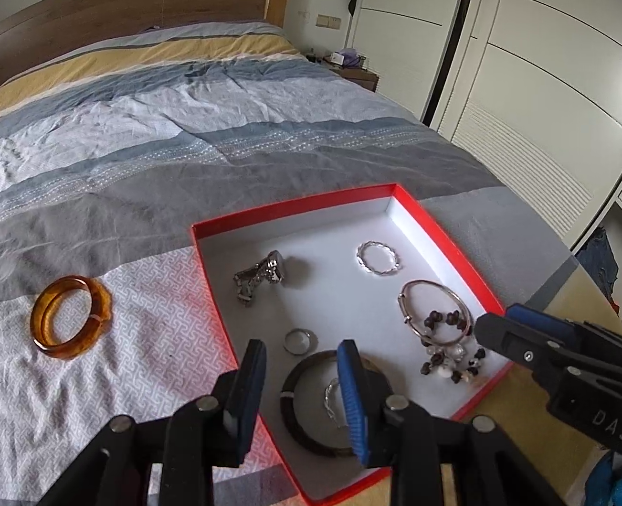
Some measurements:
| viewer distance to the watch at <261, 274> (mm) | 227 |
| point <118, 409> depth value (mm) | 142 |
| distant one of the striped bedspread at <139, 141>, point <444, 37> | point <444, 37> |
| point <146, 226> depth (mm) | 250 |
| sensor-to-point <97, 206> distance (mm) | 262 |
